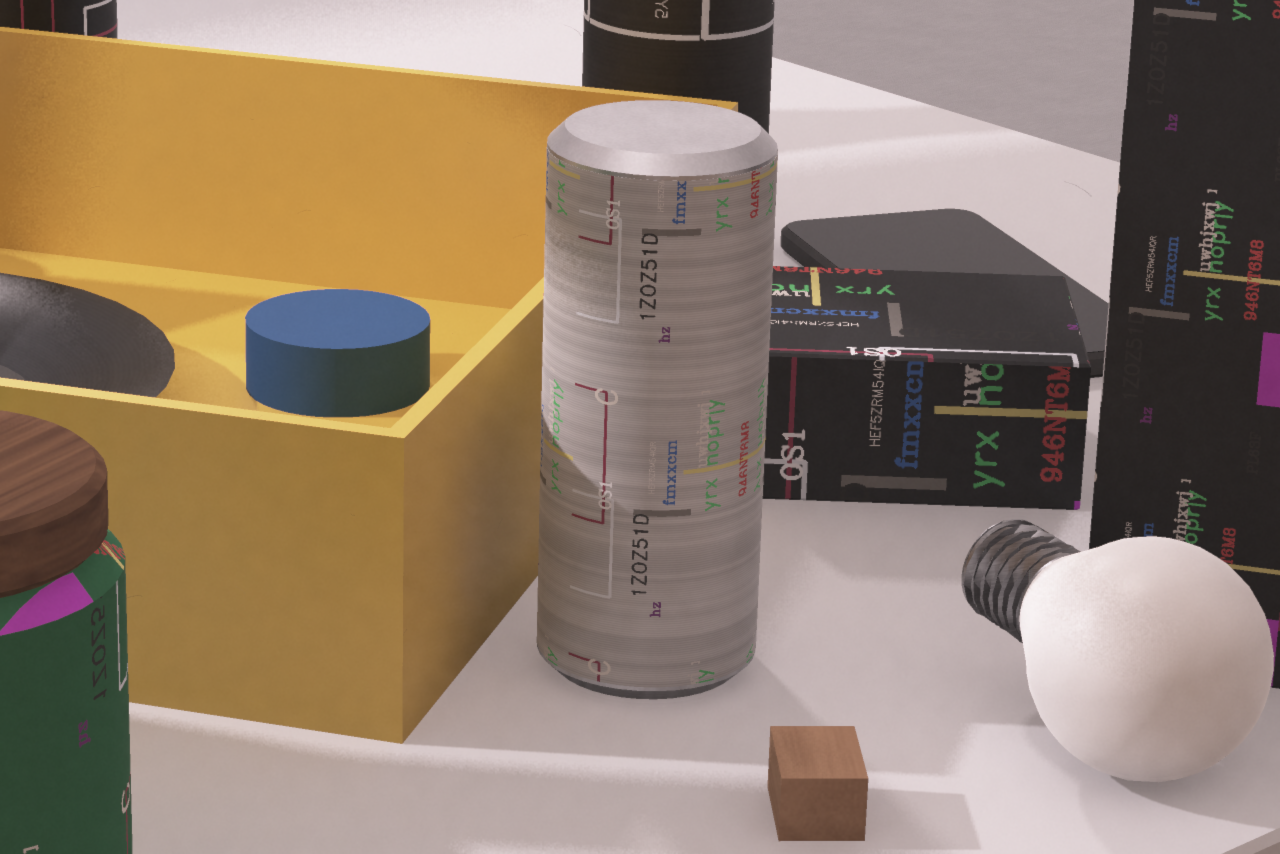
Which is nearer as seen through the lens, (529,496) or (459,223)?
(529,496)

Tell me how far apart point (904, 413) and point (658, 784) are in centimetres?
18.7

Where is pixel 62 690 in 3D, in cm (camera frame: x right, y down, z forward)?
(-10.7, 4.9, 64.4)

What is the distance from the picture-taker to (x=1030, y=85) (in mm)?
4703

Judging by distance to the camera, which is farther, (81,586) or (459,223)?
(459,223)

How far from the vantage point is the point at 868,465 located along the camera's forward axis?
0.940m

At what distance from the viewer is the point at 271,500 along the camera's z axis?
0.785m

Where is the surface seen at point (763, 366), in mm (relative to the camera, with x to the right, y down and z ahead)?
(29, -14, 808)

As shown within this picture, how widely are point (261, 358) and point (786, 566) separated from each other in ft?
0.587

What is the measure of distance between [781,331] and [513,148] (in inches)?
5.91

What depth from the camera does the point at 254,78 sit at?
1.077m

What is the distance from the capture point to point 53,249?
1.117m

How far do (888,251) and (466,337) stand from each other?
0.156 metres

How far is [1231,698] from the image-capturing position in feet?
2.507

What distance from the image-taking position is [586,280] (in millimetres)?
788

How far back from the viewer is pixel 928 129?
4.256 ft

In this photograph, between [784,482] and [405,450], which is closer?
[405,450]
